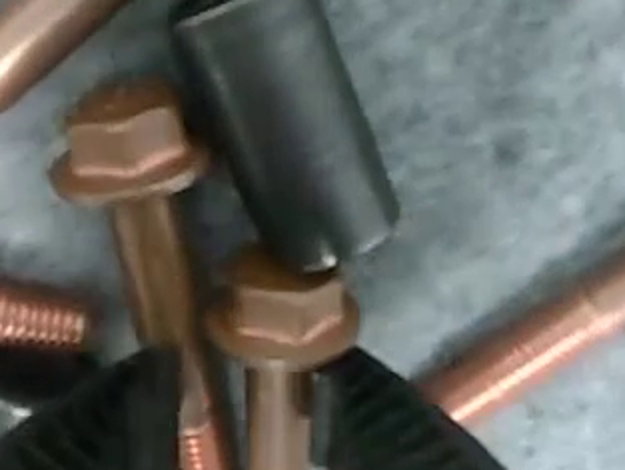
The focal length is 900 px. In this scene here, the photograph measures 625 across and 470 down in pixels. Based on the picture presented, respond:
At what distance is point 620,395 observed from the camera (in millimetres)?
143

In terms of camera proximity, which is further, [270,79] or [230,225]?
[230,225]

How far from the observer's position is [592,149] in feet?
0.41

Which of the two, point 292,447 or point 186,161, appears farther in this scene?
point 292,447

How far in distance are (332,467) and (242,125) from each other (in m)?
0.04

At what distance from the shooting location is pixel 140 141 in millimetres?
103

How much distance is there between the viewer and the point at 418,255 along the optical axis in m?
0.13

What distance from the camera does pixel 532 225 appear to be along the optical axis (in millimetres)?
129

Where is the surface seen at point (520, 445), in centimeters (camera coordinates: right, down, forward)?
(3.2, 3.2, 14.5)

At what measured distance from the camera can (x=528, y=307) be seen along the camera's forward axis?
13.4 centimetres

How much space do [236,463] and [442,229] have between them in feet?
0.15

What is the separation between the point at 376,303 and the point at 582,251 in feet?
0.10

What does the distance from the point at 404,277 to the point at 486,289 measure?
0.040 ft

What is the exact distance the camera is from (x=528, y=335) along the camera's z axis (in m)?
0.13

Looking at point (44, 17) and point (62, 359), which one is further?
point (62, 359)

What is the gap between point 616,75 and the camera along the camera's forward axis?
12.1 cm

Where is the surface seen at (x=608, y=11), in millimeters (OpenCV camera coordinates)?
(37, -28, 117)
